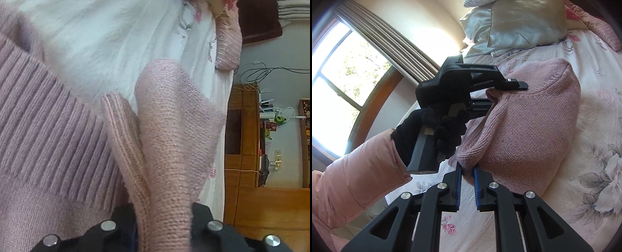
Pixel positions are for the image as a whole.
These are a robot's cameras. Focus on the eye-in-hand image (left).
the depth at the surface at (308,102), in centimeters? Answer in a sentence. The surface at (308,102) lies at roughly 193.4 cm from the camera.
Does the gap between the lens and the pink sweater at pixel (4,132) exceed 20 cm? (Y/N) N
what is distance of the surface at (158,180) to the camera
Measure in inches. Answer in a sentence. The surface at (158,180) has a depth from the camera of 3.6 in.
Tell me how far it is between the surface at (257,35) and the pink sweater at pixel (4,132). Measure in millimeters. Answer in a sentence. The estimated distance from the pink sweater at pixel (4,132) to the surface at (257,35) is 1756 mm.
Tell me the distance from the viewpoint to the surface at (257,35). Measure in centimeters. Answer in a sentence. The surface at (257,35) appears at a camera distance of 133.1 cm.
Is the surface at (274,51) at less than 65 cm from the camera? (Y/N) N
